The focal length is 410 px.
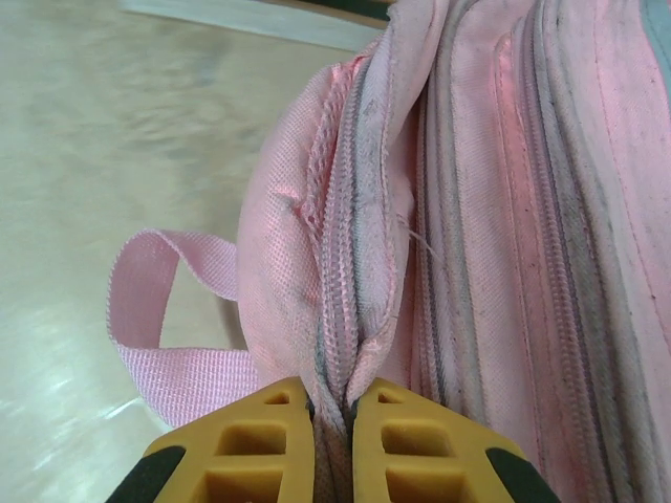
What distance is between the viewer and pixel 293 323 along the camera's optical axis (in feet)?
0.276

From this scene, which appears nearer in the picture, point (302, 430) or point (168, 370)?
point (302, 430)

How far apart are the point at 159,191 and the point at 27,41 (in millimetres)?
113

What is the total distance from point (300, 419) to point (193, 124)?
17.9 cm

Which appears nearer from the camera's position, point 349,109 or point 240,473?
point 240,473

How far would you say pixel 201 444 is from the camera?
64 mm

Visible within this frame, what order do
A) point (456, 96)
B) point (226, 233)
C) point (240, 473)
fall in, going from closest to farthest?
1. point (240, 473)
2. point (456, 96)
3. point (226, 233)

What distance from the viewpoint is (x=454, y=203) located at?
4.99 inches

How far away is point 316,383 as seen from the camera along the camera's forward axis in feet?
0.252

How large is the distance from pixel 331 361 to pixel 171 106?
183mm

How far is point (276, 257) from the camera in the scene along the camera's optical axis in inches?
3.50

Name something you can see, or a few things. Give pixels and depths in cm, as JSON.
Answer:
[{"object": "backpack", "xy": [493, 210], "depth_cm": 12.9}]

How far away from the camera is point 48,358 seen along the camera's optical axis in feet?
0.552

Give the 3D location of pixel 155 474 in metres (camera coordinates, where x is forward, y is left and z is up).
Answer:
(0.056, 0.025, -0.031)

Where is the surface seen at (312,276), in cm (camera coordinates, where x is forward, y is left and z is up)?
(8.7, 0.5, -0.5)

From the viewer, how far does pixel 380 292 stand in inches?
3.22

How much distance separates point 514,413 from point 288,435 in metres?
0.068

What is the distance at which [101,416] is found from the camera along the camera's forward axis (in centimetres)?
16.4
